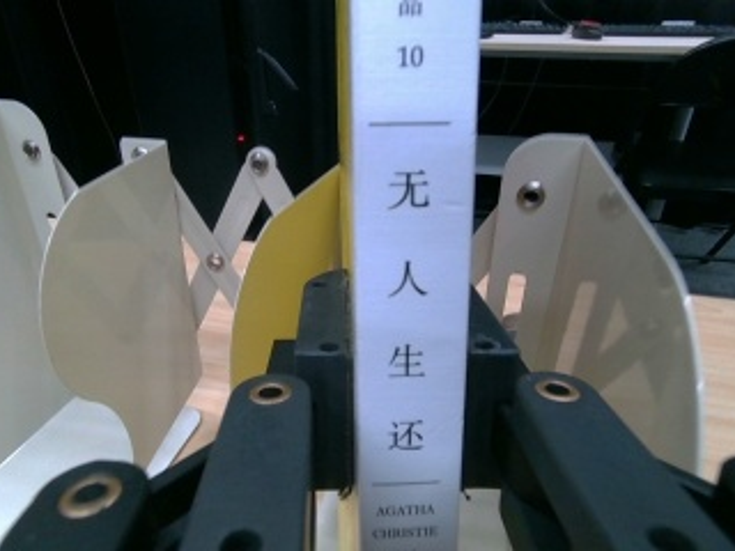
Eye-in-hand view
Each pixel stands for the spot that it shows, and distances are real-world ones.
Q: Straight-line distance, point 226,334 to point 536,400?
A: 30.1 cm.
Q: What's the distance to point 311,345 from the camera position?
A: 8.0 cm.
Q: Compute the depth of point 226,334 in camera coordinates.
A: 34.5 cm.
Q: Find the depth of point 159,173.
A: 21.8 cm.
